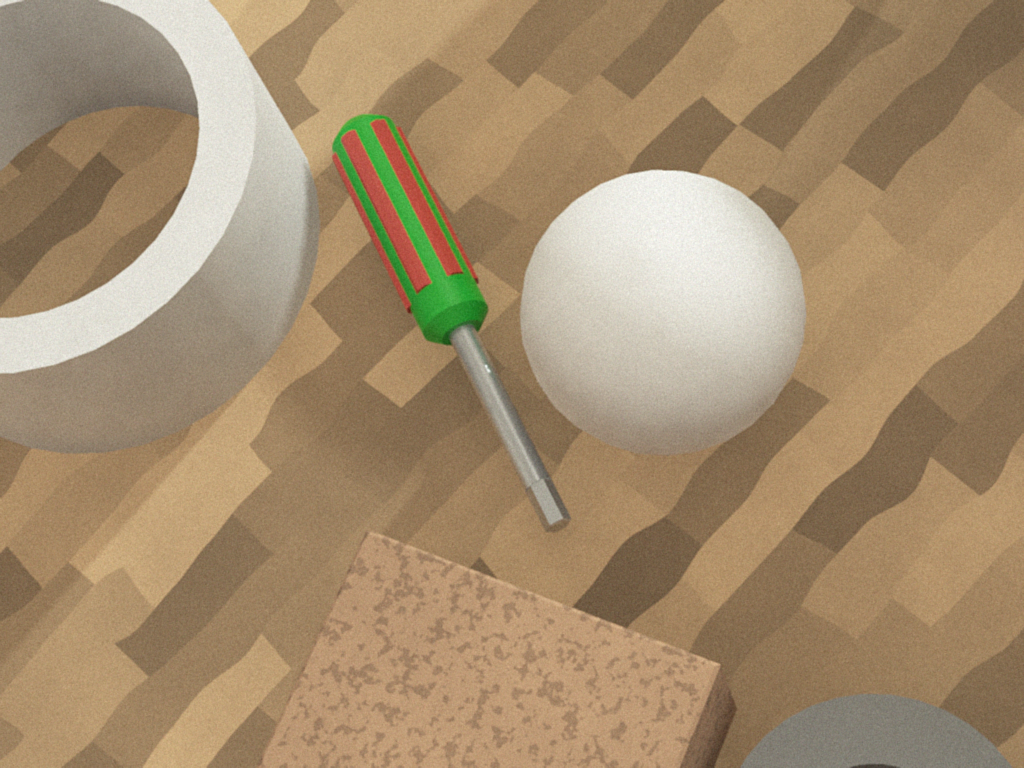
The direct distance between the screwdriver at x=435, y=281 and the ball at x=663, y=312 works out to 71 mm.
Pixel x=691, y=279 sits 360 mm from the camera.
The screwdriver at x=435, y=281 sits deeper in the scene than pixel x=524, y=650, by 58 mm.
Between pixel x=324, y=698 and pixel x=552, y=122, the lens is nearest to pixel x=324, y=698.
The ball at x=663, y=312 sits 359 mm from the camera.
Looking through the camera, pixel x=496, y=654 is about 357 mm away.
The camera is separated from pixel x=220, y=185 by 395 mm.
